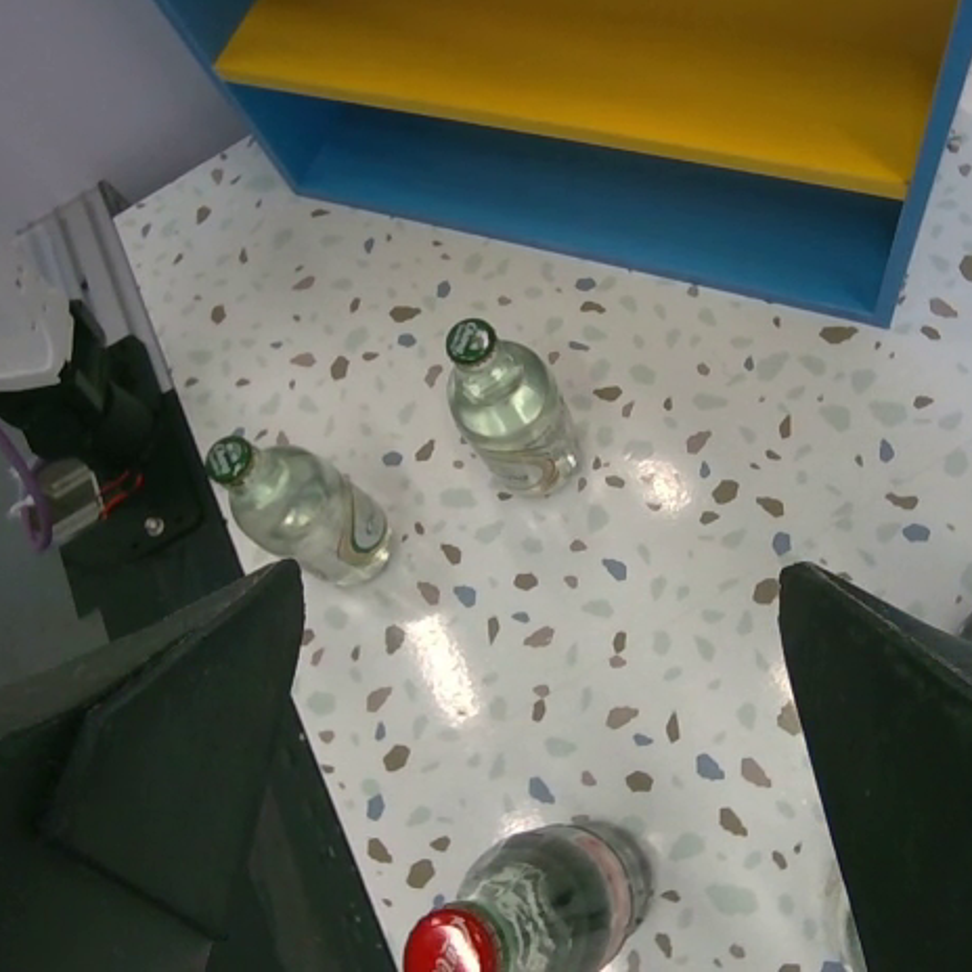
What is the distance that the fingertips are from the red-capped bottle at pixel (520, 906)? No need to be exact.
Close to 17 cm.
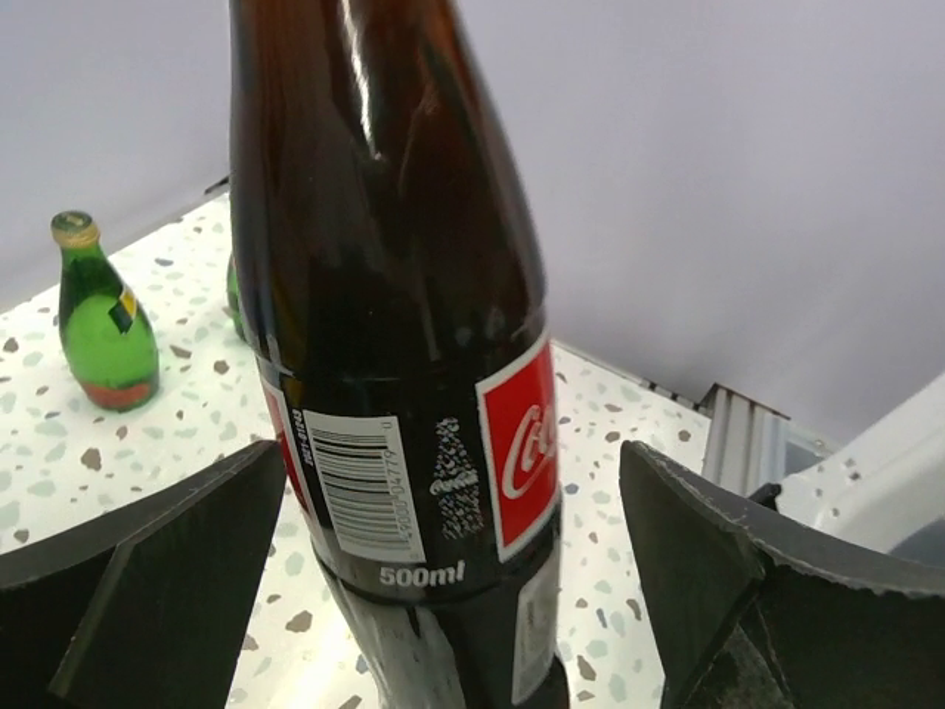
What is the distance that the fingertips are from the green bottle at pixel (104, 318)? No need to be exact.
Close to 43 cm.
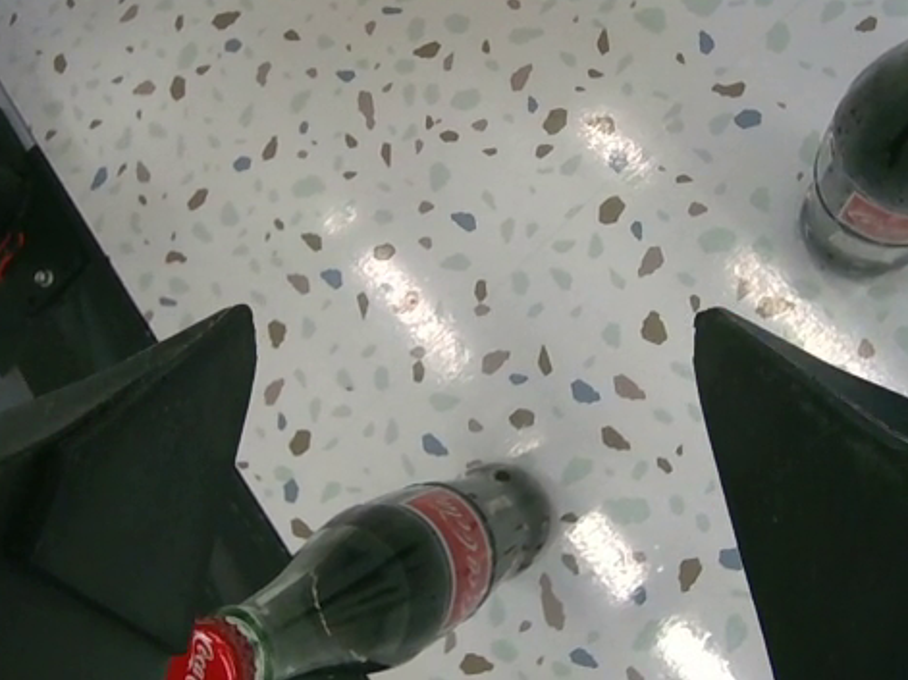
What is the distance that the fingertips are from the cola bottle at pixel (380, 578)? No need to be exact.
Close to 16 cm.
